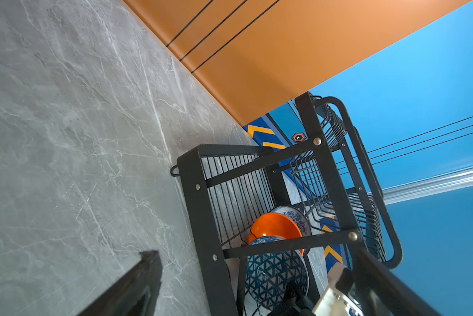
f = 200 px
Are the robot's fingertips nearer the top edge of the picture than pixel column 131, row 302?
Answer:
yes
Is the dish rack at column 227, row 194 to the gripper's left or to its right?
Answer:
left
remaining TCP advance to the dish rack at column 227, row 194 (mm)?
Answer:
282 millimetres
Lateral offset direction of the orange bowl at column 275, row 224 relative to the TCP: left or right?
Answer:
right
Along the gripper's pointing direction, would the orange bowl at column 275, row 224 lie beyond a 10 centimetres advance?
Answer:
yes
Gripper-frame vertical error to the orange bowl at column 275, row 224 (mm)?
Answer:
232 millimetres down
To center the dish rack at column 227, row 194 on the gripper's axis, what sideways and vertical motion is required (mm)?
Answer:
63 millimetres left; 187 millimetres down
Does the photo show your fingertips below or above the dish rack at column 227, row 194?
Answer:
below
